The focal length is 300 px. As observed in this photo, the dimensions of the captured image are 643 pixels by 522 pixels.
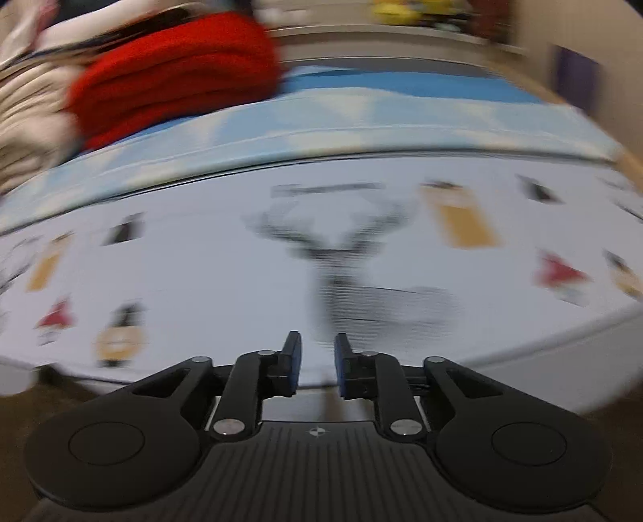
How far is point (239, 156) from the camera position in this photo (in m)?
0.473

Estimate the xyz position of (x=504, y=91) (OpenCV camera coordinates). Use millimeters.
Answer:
(600, -576, 703)

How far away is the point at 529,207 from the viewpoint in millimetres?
348

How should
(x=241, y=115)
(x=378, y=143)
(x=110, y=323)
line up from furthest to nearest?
(x=241, y=115)
(x=378, y=143)
(x=110, y=323)

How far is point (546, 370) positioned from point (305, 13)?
1.305m

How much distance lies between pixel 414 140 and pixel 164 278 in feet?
1.441

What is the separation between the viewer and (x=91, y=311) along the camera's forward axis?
11.81 inches

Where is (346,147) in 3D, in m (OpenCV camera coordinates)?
(0.045, -0.198, 0.457)

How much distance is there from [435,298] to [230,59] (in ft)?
2.066

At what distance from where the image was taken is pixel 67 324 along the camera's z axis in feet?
0.946

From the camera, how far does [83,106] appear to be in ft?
1.668

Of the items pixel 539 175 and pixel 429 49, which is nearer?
pixel 539 175

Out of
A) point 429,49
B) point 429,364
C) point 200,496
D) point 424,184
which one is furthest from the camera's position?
point 429,49

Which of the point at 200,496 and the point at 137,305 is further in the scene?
the point at 137,305

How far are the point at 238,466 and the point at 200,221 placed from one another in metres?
0.384

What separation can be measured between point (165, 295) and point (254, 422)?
11.61 inches

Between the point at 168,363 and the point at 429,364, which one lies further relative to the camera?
the point at 168,363

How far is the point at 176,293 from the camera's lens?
0.310 m

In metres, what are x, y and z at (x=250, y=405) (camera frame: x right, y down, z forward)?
(-0.016, 0.033, 0.066)

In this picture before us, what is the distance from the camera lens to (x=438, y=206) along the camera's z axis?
360mm

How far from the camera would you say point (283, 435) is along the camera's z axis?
0.182 ft

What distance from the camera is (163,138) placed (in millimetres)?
582

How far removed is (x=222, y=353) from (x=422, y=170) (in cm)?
36.5
